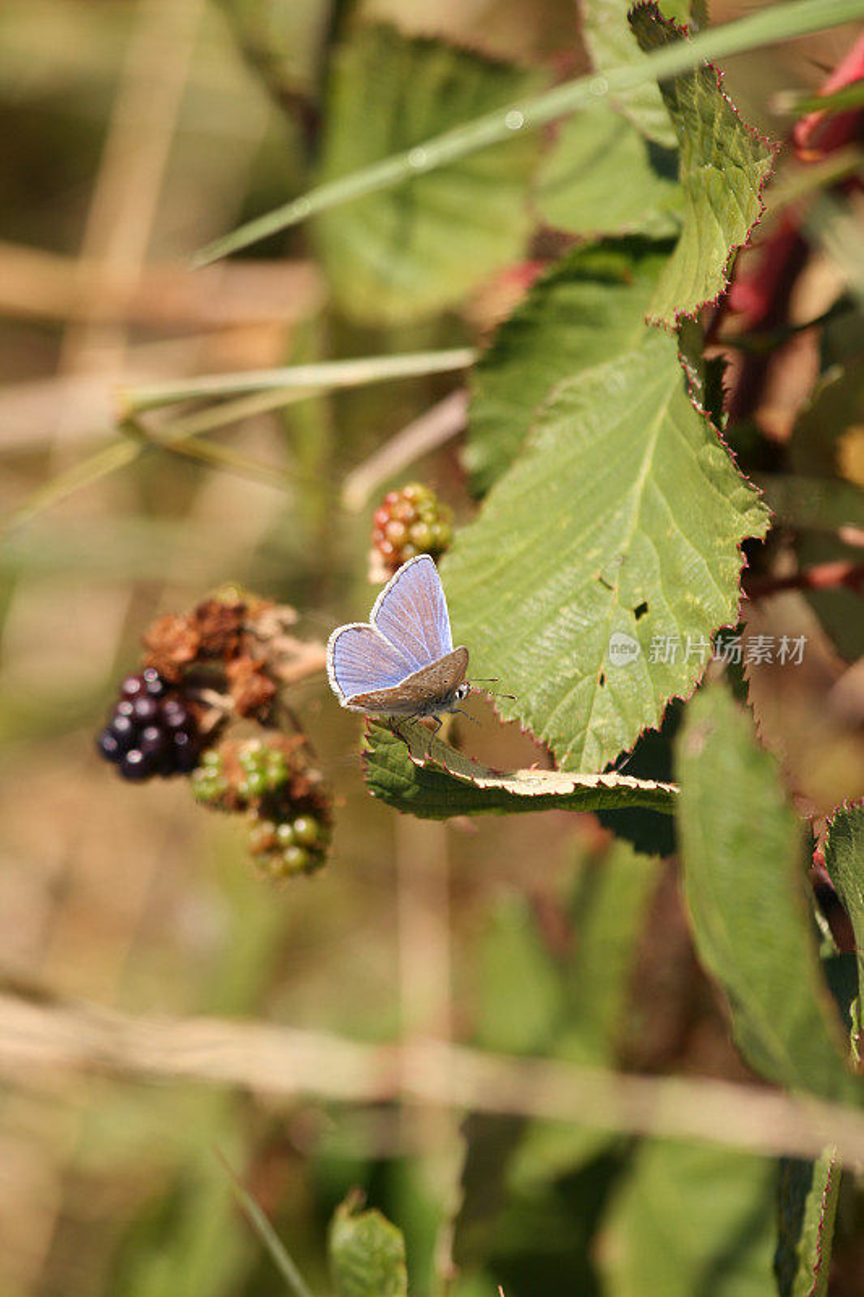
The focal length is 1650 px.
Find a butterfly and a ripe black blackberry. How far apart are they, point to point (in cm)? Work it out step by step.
Butterfly: pixel (401, 650), depth ≈ 19.7 cm
Ripe black blackberry: pixel (149, 730), depth ≈ 22.3 cm
Offset across the image ≈ 3.6 cm
Depth offset = 22.3 - 19.7 = 2.6 cm
Total distance = √(offset across the image² + depth offset²) = √(3.6² + 2.6²) = 4.4 cm
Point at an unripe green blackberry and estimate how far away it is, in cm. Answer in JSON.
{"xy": [410, 526], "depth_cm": 21.7}
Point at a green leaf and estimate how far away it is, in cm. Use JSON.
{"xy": [603, 556], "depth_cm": 20.4}
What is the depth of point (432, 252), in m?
0.297
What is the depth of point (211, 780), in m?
0.220
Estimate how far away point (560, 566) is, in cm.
20.5
